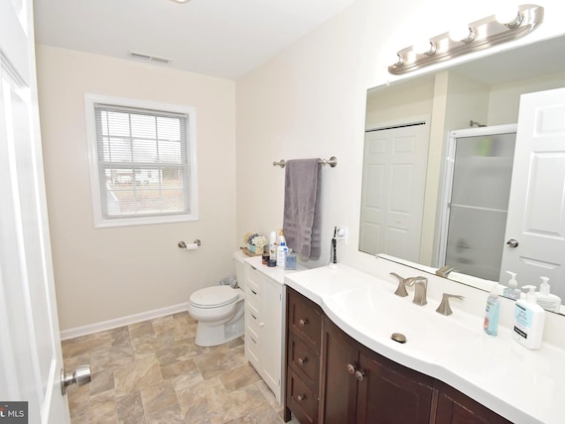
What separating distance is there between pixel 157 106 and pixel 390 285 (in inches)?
101

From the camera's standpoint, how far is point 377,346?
1.05 meters

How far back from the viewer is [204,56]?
250 centimetres

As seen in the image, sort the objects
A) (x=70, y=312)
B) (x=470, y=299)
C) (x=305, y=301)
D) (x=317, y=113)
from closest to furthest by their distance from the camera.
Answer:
(x=470, y=299) → (x=305, y=301) → (x=317, y=113) → (x=70, y=312)

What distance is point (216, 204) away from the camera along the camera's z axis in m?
3.22

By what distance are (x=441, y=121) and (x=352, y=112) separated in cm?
53

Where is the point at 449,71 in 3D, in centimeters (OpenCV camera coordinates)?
(77, -65, 135)

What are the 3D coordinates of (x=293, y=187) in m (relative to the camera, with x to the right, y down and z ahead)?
(0.08, -0.19, 2.21)

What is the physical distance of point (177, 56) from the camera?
250cm

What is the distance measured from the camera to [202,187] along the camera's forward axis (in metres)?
3.10

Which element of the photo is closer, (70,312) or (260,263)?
(260,263)

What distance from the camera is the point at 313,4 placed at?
5.72 ft

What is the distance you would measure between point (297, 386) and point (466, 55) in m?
1.91

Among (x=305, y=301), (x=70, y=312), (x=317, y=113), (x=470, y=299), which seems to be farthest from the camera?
(x=70, y=312)

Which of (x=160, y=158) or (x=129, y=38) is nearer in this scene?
(x=129, y=38)

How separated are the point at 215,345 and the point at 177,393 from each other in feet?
1.90

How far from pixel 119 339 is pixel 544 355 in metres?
2.97

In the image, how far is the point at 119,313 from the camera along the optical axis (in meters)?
2.83

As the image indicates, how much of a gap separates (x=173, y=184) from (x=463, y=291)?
8.71 ft

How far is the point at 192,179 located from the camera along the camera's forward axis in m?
3.04

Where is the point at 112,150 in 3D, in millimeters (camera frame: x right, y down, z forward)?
(-1587, -574, 2662)

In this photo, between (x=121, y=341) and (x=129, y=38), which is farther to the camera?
(x=121, y=341)

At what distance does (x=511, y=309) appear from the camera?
1.16 m
